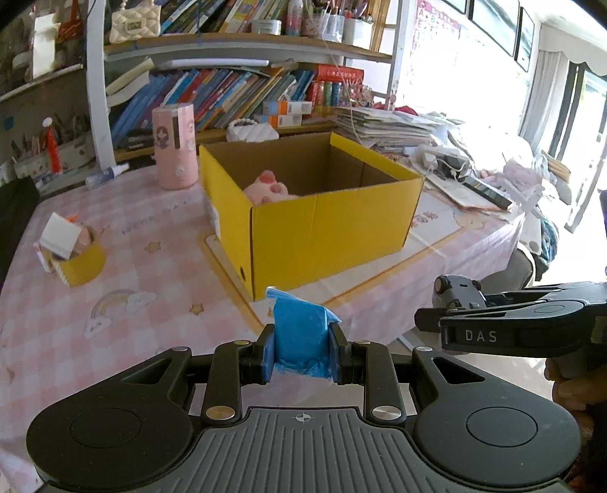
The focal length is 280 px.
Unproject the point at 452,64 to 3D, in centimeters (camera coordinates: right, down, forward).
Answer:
(94.5, -126.9, 130.8)

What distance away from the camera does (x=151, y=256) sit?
0.35 metres

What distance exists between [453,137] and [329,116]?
825mm

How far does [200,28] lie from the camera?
1.719ft

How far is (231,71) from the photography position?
646 millimetres

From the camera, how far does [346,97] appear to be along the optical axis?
85.2 cm

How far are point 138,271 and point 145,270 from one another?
0.01 meters

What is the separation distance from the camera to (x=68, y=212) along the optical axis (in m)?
0.42

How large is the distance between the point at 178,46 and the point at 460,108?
6.147ft

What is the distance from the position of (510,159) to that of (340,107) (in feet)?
3.28

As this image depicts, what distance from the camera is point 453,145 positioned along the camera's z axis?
1.31m

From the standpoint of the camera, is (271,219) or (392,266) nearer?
(271,219)

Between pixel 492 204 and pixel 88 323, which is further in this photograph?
pixel 492 204

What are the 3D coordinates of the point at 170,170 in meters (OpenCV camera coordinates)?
(-0.256, -0.174, 0.479)

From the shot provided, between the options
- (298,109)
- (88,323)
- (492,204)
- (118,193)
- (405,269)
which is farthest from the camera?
(298,109)

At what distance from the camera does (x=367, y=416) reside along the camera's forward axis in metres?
0.06

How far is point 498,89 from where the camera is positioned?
5.659 feet

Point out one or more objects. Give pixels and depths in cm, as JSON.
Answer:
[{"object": "pink plush toy", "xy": [266, 187], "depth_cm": 36.9}, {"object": "low yellow round tub", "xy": [82, 262], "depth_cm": 28.3}, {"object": "counter", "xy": [159, 273], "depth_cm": 32.5}, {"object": "crumpled blue plastic packet", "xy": [300, 333], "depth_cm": 12.7}, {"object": "pink cylindrical container", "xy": [174, 146], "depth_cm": 44.8}]
